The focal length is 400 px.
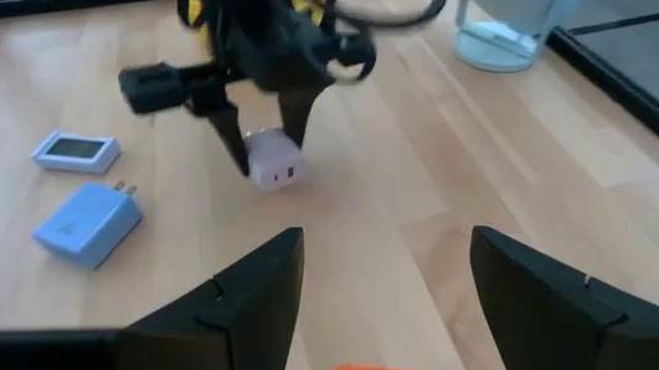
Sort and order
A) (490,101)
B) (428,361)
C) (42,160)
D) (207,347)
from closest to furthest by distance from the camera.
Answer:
(207,347), (428,361), (42,160), (490,101)

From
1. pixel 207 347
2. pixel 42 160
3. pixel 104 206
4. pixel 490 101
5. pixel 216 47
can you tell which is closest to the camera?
pixel 207 347

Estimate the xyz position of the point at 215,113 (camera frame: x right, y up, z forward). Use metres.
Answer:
(-0.079, 0.050, 0.285)

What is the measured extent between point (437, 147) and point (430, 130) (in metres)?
0.023

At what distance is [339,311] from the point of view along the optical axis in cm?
27.9

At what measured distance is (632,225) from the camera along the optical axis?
1.026 feet

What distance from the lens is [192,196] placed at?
353 millimetres

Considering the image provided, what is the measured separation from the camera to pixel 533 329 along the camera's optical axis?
7.4 cm

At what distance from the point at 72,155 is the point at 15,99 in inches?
6.04

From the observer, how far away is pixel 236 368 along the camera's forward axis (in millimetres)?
63

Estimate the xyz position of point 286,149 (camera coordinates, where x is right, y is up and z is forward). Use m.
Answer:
(-0.036, 0.030, 0.339)

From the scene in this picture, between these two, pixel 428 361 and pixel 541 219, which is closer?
pixel 428 361

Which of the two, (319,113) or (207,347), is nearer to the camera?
(207,347)

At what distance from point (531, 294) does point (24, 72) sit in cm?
59.7

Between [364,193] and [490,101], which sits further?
[490,101]

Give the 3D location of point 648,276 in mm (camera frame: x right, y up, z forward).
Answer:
(237, -68, 283)

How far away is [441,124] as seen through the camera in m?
0.403

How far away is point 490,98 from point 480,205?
0.155 meters

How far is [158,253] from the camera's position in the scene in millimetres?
316

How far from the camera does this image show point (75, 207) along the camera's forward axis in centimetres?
31.4

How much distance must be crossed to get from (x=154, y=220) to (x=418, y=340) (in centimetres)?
22.7

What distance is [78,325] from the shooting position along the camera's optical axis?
28.2cm

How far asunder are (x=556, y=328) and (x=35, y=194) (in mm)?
416
